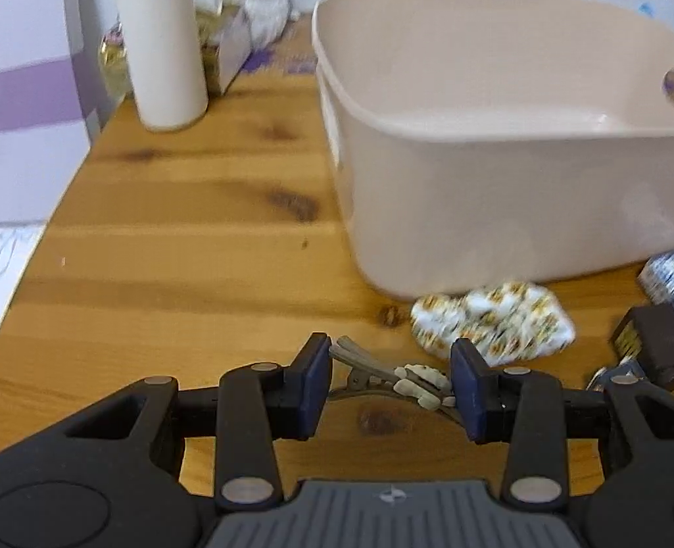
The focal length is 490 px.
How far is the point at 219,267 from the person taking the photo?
29.8 cm

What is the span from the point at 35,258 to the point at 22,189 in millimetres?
454

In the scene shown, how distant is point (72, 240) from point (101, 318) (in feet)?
0.27

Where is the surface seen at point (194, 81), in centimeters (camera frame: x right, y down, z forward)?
(-12.6, -16.2, 38.8)

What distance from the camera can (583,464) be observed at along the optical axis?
0.20 metres

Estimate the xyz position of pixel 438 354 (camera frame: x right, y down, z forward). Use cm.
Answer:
(5.2, 4.2, 24.7)

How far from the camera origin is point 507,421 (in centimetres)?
9.6

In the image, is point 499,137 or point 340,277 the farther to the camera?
point 340,277

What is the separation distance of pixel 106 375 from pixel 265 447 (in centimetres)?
20.8

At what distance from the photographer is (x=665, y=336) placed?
21.4 cm

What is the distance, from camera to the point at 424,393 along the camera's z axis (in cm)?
14.8

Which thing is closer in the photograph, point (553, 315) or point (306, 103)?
point (553, 315)

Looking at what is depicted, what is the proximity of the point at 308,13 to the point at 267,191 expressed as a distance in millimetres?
378

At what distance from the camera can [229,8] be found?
437 millimetres

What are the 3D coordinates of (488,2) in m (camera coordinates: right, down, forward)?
(0.113, -0.208, 0.323)

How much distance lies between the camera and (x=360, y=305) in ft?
0.91

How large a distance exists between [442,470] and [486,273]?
106 mm

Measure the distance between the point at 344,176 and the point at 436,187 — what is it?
6.7 centimetres

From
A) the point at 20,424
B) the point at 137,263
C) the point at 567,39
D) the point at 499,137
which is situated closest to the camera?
the point at 499,137

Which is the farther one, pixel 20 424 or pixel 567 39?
pixel 567 39

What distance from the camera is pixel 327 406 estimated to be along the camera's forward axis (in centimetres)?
23.6

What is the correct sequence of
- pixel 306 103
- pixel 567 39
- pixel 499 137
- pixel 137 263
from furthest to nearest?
pixel 306 103 → pixel 567 39 → pixel 137 263 → pixel 499 137

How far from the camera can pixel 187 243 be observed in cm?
31.2
